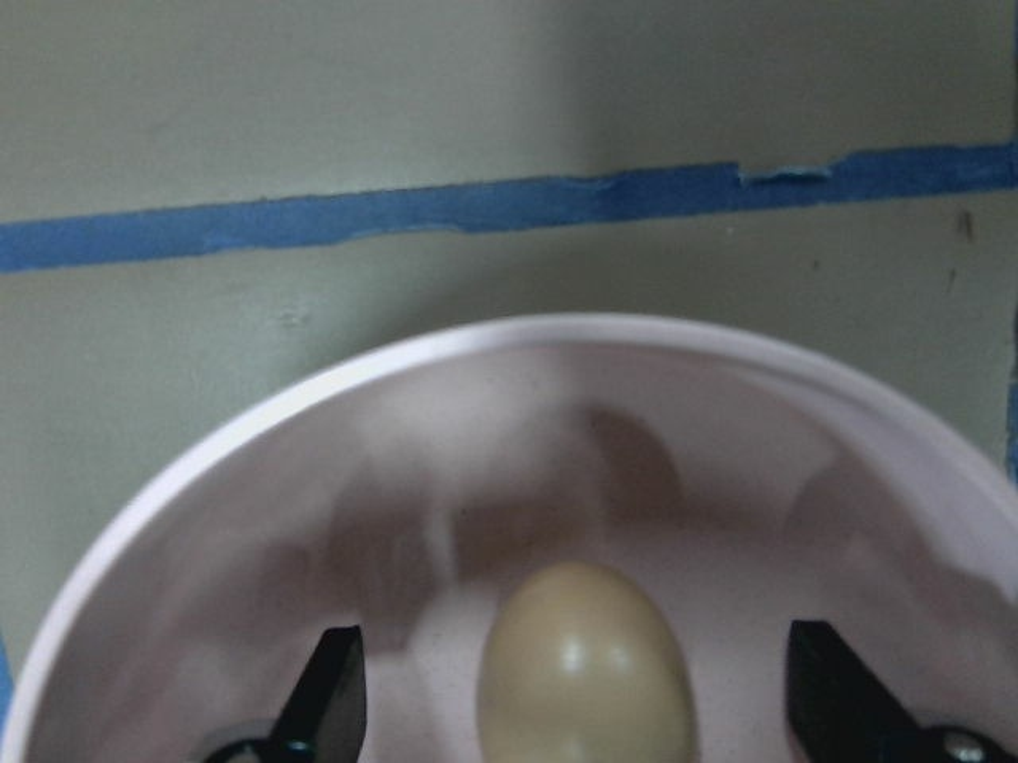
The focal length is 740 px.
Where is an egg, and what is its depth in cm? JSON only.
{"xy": [587, 650], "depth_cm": 15.2}
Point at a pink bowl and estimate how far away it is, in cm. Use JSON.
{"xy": [477, 340], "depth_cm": 14.8}
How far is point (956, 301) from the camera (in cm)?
15.5
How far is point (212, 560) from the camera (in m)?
0.14
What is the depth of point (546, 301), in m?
0.15
